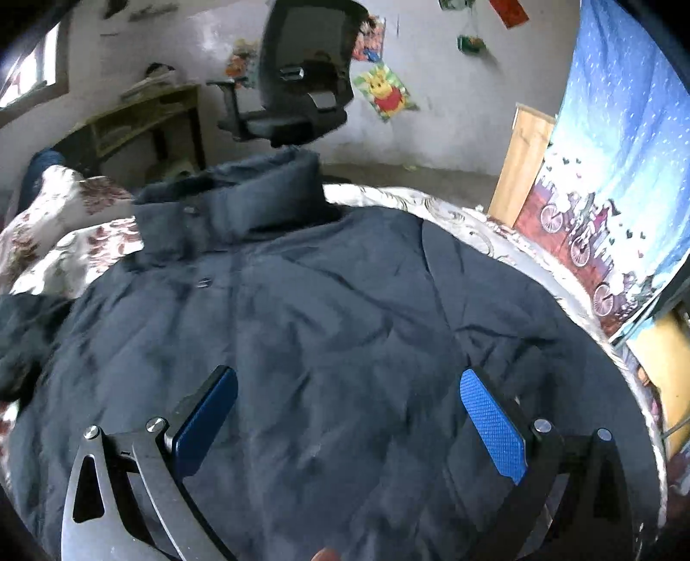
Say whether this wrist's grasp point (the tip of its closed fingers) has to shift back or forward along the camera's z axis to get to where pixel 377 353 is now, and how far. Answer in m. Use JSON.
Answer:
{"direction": "forward", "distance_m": 0.044}

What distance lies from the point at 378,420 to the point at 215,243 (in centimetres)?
22.2

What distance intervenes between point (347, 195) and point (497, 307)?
28.3 centimetres

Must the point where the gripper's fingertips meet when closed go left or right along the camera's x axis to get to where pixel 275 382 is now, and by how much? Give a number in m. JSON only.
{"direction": "left", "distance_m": 0.046}

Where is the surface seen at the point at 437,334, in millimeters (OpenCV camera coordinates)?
(65, 31, 178)

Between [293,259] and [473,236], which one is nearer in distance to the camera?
[293,259]

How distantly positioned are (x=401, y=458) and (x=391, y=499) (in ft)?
0.093

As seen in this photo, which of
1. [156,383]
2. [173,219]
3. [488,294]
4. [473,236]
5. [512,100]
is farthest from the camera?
[512,100]

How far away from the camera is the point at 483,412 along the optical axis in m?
0.084

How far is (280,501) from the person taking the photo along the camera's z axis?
11.4cm

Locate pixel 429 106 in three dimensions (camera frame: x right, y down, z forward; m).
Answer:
(0.559, -1.229, 1.395)

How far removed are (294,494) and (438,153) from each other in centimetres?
203.6

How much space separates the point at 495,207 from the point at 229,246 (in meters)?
1.392

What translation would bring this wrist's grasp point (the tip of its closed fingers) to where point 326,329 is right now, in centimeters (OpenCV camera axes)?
(-1.4, -0.7, 5.3)

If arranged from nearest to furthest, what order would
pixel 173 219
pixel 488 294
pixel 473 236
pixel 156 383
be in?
1. pixel 156 383
2. pixel 488 294
3. pixel 173 219
4. pixel 473 236

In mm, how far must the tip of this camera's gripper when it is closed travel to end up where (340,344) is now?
48

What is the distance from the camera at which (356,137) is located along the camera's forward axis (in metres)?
1.539

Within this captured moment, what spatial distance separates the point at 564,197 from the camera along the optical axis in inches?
24.13

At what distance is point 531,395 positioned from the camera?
0.150m

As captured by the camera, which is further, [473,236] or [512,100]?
[512,100]

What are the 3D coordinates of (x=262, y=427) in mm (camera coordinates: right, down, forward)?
(-51, 83, 140)

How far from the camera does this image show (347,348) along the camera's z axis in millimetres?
176

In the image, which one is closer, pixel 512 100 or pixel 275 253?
pixel 275 253

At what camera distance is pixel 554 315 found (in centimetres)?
17.4

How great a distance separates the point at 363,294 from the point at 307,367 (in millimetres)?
68

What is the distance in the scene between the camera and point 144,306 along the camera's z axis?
0.190 meters

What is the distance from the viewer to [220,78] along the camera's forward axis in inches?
22.48
